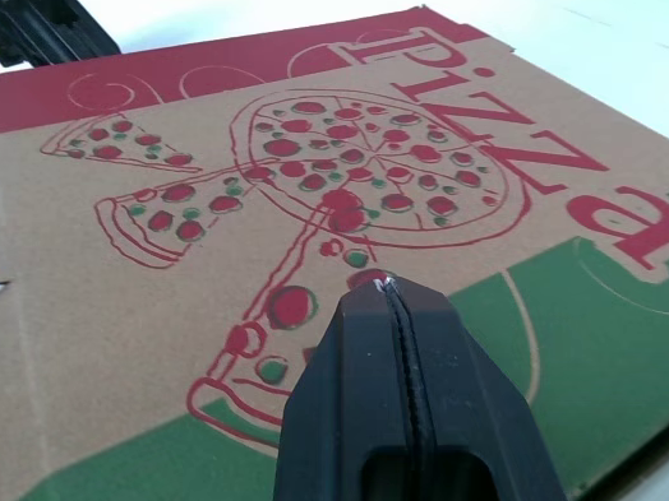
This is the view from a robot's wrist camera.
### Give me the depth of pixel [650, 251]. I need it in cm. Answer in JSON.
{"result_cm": 14.0}

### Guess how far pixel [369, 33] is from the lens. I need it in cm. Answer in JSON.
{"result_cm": 24.4}

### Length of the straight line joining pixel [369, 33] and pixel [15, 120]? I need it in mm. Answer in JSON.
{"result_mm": 158}

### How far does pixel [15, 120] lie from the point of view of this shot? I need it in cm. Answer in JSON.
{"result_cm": 16.8}

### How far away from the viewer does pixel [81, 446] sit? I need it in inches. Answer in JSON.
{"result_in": 3.6}

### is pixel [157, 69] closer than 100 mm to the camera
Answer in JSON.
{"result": false}

